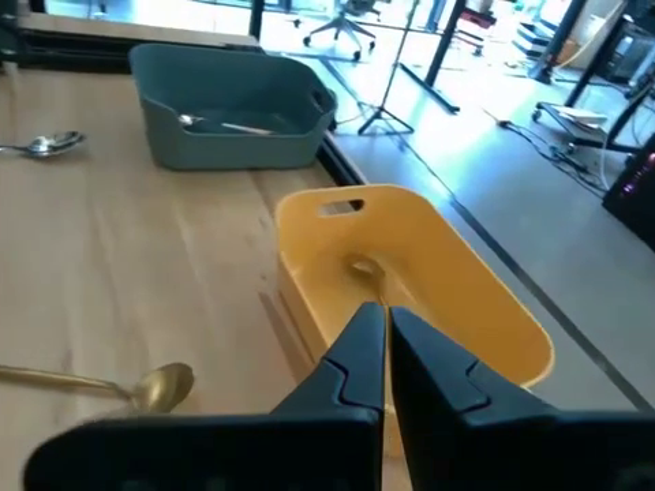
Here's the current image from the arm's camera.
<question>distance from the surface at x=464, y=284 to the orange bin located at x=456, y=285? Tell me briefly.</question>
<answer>~0.011 m</answer>
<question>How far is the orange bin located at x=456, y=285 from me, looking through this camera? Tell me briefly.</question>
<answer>Roughly 0.368 m.</answer>
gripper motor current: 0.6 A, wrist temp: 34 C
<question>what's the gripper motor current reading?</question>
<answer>The gripper motor current is 0.6 A.</answer>
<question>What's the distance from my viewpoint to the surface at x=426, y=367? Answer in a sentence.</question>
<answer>That's 0.071 m.</answer>
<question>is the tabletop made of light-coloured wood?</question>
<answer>Yes, it has a light wood surface.</answer>
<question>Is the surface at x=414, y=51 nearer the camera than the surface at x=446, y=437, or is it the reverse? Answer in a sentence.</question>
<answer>The surface at x=446, y=437 is closer to the camera.</answer>
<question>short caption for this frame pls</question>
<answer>Gripper sorting area with spoons and two bins</answer>
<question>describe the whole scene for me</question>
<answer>A black gripper is over a light wooden table with a yellow bin, a dark green bin and some gold and silver spoons. Each bin has a utensil in it, and other spoons lie on the table. Behind the table is a bright room with a grey floor, a rolling chair, a stand and loose cables.</answer>
